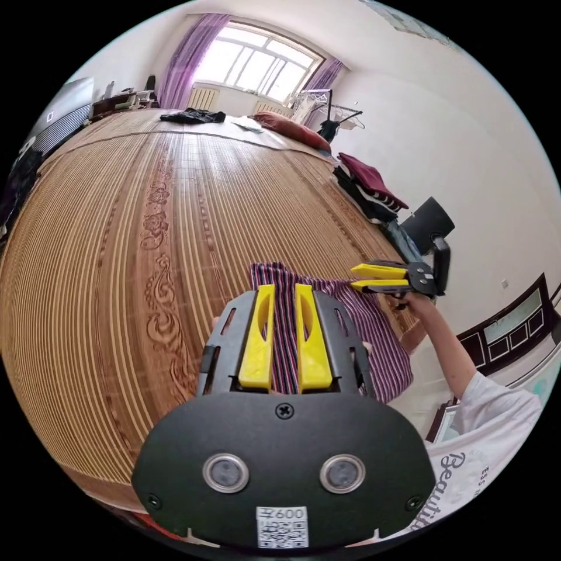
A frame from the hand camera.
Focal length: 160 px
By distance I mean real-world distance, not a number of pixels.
Please compute the straight-line distance between point x=399, y=159 and point x=208, y=331. Use a full sentence.
Going straight from point x=399, y=159 to point x=208, y=331 covers 4024 millimeters.
From this vantage point, how far off is point x=399, y=159? Use a full sentence.
The z-distance from the camera to point x=399, y=159 is 2189 millimeters.
what is distance between point x=184, y=197 and point x=177, y=208
Use a full sentence.
The distance of point x=184, y=197 from point x=177, y=208 is about 51 millimeters.
How far from the camera would you say point x=184, y=197 is? Use a full sentence.
From where the picture was taken, point x=184, y=197 is about 338 millimeters away.
How far does point x=215, y=297 sit from point x=159, y=290? Use a full sentence.
As the crow flies, point x=159, y=290 to point x=215, y=297 is 98 millimeters.
